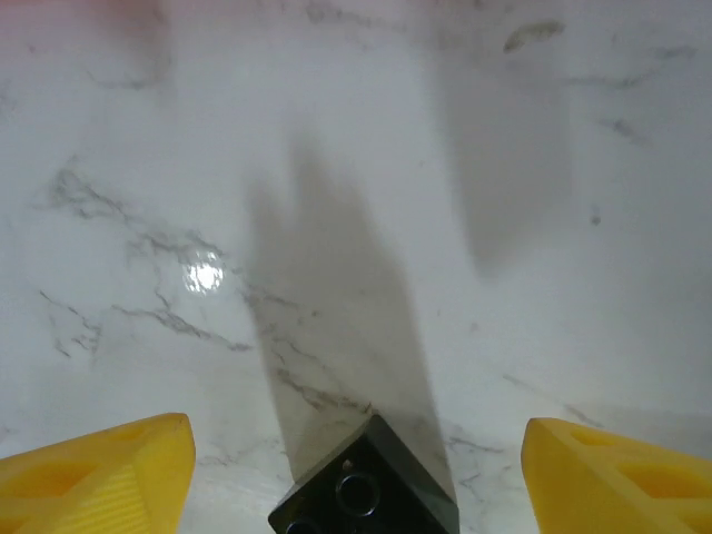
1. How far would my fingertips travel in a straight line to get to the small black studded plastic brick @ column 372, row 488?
Around 1.0 cm.
